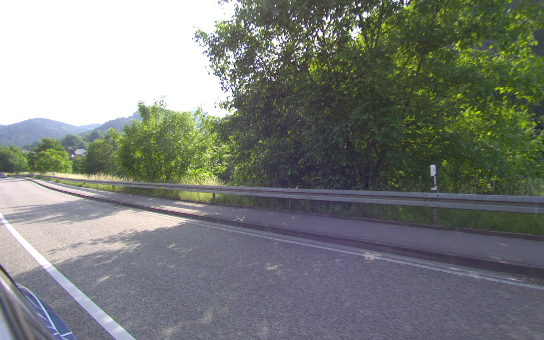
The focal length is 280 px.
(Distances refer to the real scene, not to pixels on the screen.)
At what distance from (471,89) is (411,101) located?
2213 mm

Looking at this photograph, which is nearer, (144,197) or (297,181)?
(297,181)

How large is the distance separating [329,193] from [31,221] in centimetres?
984

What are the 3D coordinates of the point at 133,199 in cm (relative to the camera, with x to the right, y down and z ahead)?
(-710, 155, 1500)

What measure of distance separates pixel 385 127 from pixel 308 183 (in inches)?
137

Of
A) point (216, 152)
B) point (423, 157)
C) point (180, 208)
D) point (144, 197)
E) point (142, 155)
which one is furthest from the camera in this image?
point (142, 155)

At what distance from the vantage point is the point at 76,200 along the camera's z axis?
669 inches

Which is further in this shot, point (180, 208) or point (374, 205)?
point (180, 208)

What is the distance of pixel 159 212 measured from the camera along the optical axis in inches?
434

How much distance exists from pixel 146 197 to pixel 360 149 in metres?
11.5

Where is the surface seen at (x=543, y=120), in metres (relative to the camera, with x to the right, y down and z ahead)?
(7.46, -1.29, 7.67)

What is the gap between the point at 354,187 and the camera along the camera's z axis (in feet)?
27.9

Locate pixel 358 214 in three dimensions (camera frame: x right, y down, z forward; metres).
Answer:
(2.33, 1.14, 7.29)

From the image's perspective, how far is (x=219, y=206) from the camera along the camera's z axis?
35.7 feet

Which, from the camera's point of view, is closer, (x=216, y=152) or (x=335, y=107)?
(x=335, y=107)

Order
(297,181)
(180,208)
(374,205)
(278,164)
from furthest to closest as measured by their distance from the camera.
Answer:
(297,181)
(180,208)
(278,164)
(374,205)

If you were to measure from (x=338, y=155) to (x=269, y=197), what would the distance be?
8.98 ft

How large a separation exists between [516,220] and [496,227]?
43 cm

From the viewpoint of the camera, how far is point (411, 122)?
7.83 metres

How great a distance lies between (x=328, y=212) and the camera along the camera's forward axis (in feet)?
25.8

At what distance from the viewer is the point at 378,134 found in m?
8.10

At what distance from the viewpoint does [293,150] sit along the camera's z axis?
981cm

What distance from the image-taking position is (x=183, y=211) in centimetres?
1016
